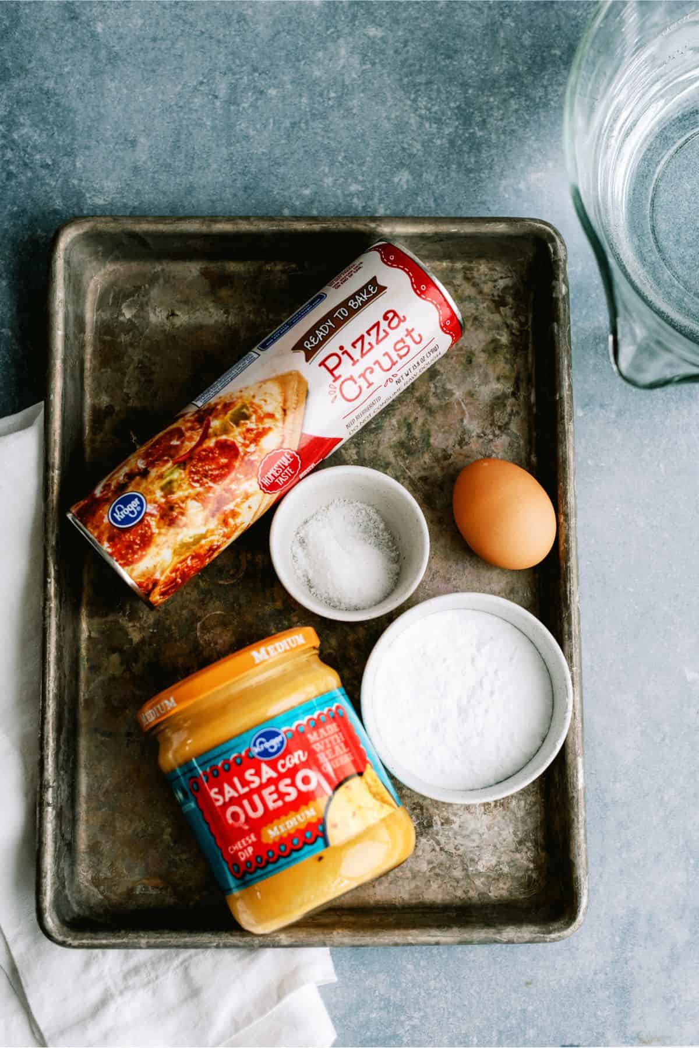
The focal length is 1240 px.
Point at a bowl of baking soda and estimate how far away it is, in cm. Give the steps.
Location: (466, 698)
Edge pixels: (370, 656), (563, 740)
Size in the image = √((563 - 370)² + (740 - 656)²) = 210 px
Physical size ≈ 9.5 cm
Depth = focal length · physical size / size in the image = 1240 · 9.5 / 210 = 56.1 cm
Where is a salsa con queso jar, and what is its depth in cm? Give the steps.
Location: (279, 780)
Edge pixels: (222, 658), (334, 897)
Size in the image = √((334 - 222)² + (897 - 658)²) = 264 px
Physical size ≈ 11.0 cm
Depth = focal length · physical size / size in the image = 1240 · 11.0 / 264 = 51.7 cm
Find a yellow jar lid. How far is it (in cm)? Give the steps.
Location: (225, 672)
Edge pixels: (137, 716), (313, 630)
Size in the image = √((313 - 137)² + (716 - 630)²) = 196 px
Physical size ≈ 8.2 cm
Depth = focal length · physical size / size in the image = 1240 · 8.2 / 196 = 51.9 cm
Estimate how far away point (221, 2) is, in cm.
63.0
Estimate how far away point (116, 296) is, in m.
0.596
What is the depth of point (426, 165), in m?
0.623
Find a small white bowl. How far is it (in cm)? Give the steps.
Location: (548, 658)
Edge pixels: (424, 794), (523, 608)
Size in the image = √((523 - 424)² + (794 - 608)²) = 211 px
Physical size ≈ 9.4 cm
Depth = focal length · physical size / size in the image = 1240 · 9.4 / 211 = 55.2 cm
